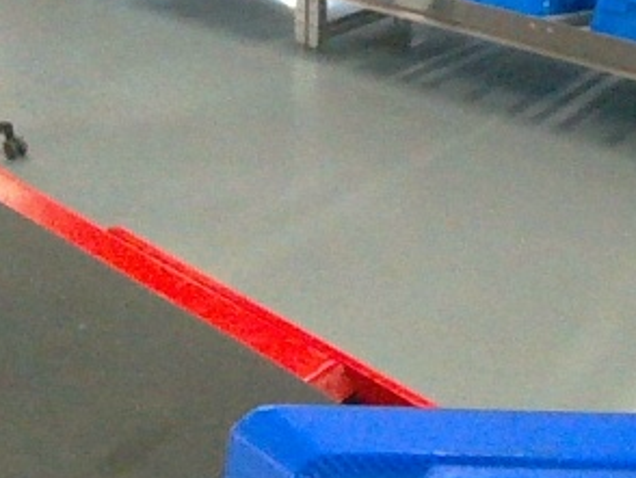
**Is distance camera to the surface at (174, 414) smaller than 30 inches? Yes or no?**
Yes.

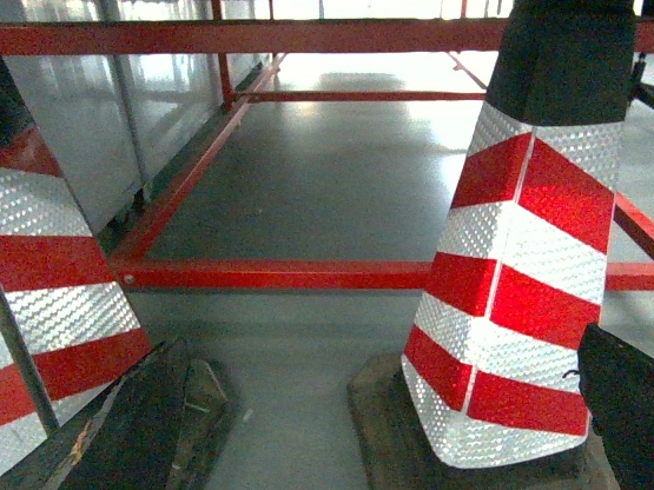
**Is distance camera to the surface at (506, 75) smaller than 13 inches? Yes or no?**
No.

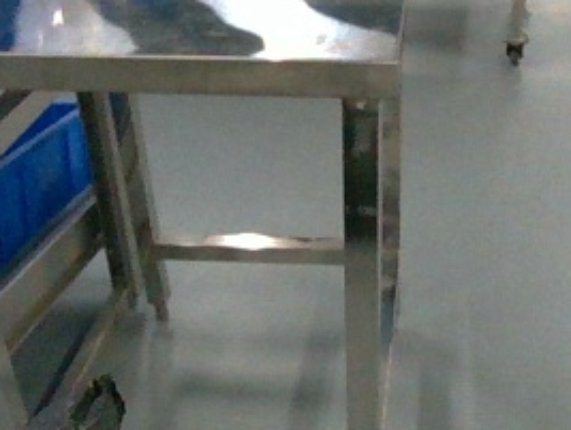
**Is distance camera to the surface at (375, 401) smaller than 79 inches? Yes or no?**
Yes.

